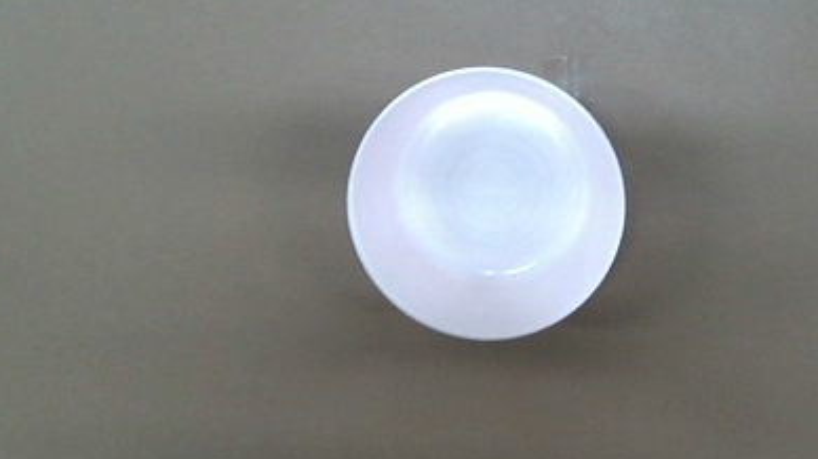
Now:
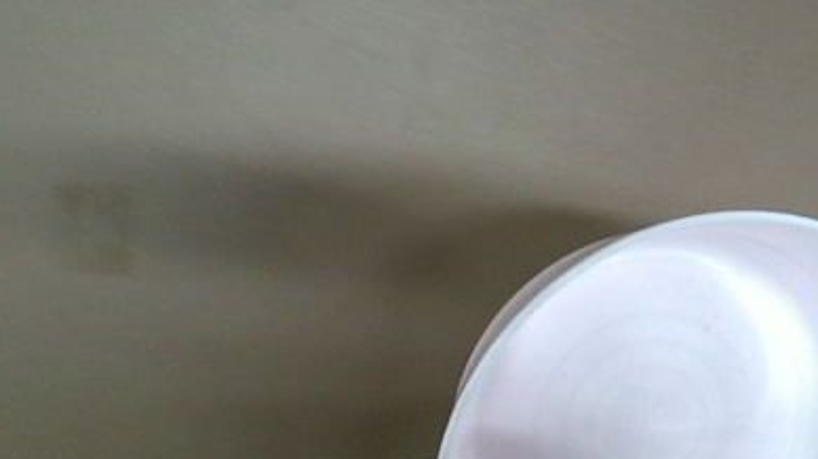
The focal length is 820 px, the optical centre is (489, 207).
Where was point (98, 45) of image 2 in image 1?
out of view
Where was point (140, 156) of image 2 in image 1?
[588, 28]
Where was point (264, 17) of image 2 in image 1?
out of view
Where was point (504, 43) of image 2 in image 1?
out of view
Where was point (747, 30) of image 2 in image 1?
out of view
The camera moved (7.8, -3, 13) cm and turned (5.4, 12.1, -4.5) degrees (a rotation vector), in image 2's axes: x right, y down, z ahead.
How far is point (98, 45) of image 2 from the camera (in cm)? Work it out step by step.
Same point in image 1: out of view, so can't triangulate
Estimated depth ≈ 24.7 cm
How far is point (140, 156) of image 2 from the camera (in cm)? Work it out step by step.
Same point in image 1: (588, 28)
Lens distortion: small
Corrected for the turn = (588, 28) rotated by (-5.4, -12.1, 4.5) degrees = (424, 110)
Disparity in x = 424 - 140 = 284 px
Pixels from centre = 424 - 489 = -65 px
Depth = (focal length * move right - pixels from centre * move ahead) / disparity = (820 * 7.8 - (-65) * 13) / 284 = (6396 - (-845)) / 284 = 7241 / 284 = 25.5 cm
